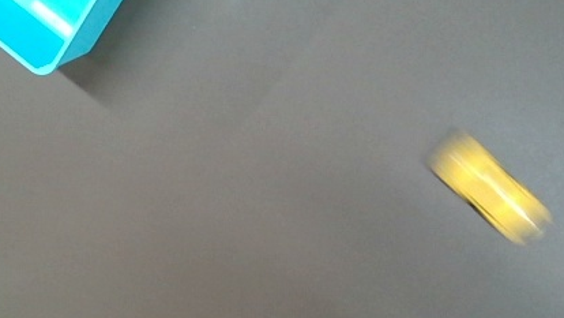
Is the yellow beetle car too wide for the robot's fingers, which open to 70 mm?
no

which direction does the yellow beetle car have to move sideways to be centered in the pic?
left

